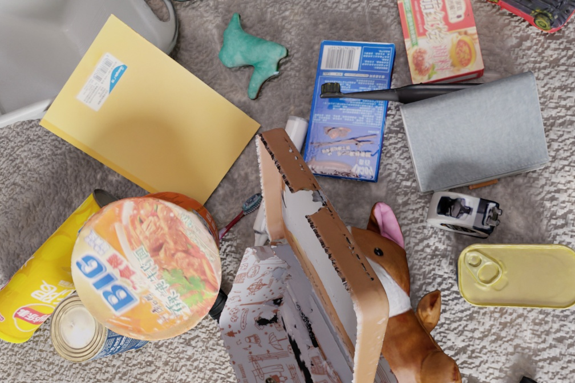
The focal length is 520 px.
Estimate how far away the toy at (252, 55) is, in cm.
63.9
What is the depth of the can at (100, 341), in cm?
60.6
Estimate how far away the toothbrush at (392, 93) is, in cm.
55.9
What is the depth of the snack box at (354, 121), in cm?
59.6
